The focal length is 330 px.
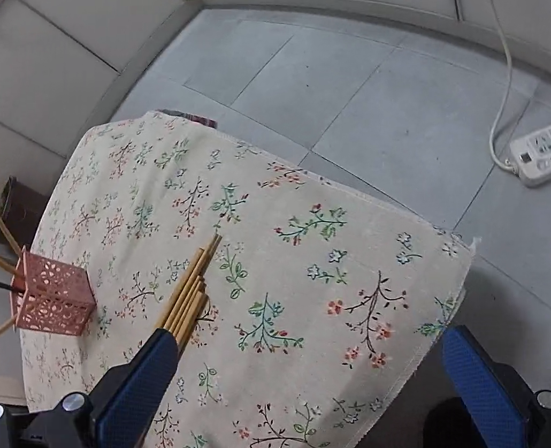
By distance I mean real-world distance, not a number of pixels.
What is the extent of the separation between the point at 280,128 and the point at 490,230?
45.4 centimetres

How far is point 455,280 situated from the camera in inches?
7.03

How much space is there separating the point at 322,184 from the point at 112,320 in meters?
0.278

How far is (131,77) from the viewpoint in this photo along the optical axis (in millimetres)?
1175

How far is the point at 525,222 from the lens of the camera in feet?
1.212

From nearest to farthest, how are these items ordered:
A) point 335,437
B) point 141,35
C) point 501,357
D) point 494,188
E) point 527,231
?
point 335,437
point 501,357
point 527,231
point 494,188
point 141,35

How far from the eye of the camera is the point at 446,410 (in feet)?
1.096

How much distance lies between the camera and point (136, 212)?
358 millimetres

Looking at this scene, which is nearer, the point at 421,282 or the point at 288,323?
the point at 421,282

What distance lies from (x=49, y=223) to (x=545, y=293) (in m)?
0.830

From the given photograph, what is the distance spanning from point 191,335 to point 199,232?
93mm

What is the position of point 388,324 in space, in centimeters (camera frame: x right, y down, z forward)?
(6.8, 6.1, 18.5)

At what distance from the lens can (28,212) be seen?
3.063ft

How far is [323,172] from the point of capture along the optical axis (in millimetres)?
576

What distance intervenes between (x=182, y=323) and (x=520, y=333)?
0.412m

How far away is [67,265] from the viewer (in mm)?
381

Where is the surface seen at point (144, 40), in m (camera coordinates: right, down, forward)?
(-0.549, -0.742, 1.118)

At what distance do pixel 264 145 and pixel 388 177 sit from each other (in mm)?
278

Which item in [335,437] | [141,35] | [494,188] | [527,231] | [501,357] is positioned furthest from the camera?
[141,35]

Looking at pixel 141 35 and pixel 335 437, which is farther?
pixel 141 35

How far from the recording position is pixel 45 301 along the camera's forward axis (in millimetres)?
314

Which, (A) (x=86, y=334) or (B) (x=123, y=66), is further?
(B) (x=123, y=66)

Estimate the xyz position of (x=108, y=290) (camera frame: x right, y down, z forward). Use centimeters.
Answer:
(-20.2, 7.7, 35.5)
